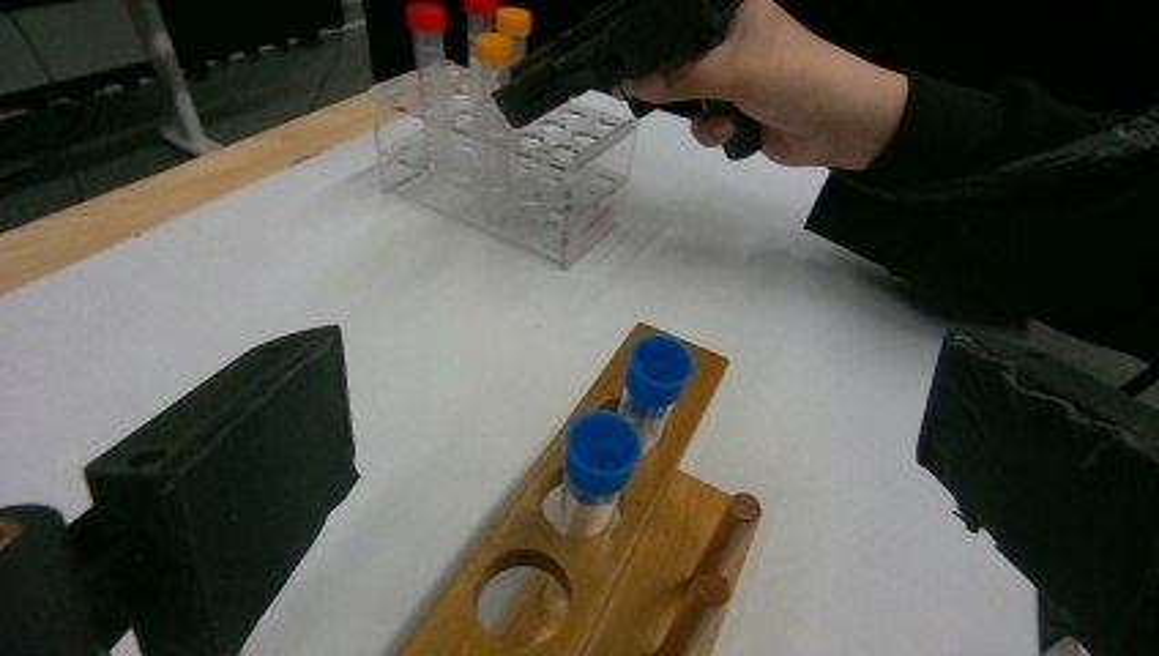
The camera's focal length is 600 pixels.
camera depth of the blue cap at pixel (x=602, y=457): 0.126 meters
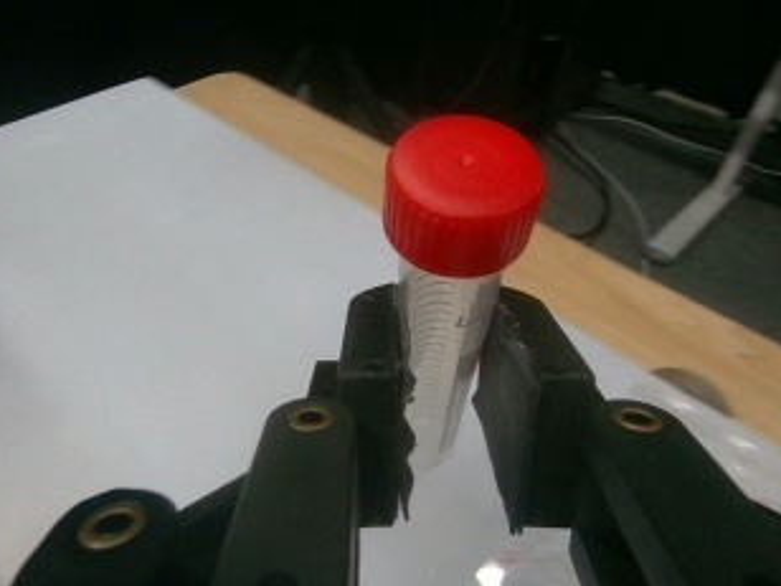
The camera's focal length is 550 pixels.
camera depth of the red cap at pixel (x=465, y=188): 0.056 meters
